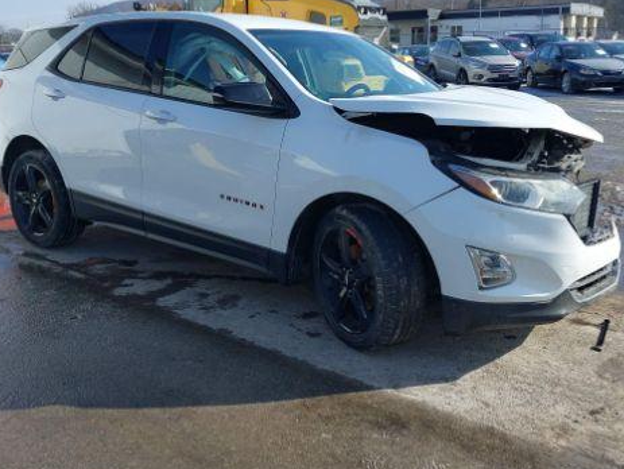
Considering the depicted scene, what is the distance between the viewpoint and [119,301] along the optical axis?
467cm

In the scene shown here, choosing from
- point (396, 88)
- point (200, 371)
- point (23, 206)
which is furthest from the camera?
point (23, 206)

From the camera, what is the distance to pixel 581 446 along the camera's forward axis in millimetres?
3135

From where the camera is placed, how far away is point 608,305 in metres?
4.74

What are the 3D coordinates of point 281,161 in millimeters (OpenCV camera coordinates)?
(-177, -419, 3972)

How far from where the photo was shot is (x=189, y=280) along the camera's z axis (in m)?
5.04

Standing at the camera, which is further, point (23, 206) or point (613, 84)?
point (613, 84)

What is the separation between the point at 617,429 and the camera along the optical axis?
327 cm

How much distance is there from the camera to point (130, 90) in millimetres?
4794

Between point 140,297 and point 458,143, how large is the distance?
92.7 inches

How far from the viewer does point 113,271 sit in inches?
206

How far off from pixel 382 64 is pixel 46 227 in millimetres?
3015

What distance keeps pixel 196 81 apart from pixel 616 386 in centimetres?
300

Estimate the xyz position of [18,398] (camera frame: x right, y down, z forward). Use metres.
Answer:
(-1.45, 0.81, 3.44)

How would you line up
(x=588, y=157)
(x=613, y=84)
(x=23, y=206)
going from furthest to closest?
(x=613, y=84) → (x=588, y=157) → (x=23, y=206)

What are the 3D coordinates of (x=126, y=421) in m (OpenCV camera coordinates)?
(-0.87, 0.87, 3.26)

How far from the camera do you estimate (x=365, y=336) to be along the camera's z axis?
12.6 ft

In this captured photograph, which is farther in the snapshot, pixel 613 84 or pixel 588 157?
pixel 613 84

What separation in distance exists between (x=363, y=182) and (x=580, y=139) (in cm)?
129

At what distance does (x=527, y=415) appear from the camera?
337 centimetres

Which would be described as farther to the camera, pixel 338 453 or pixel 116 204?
pixel 116 204

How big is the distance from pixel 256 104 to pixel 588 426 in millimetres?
2345

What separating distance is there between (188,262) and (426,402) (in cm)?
256
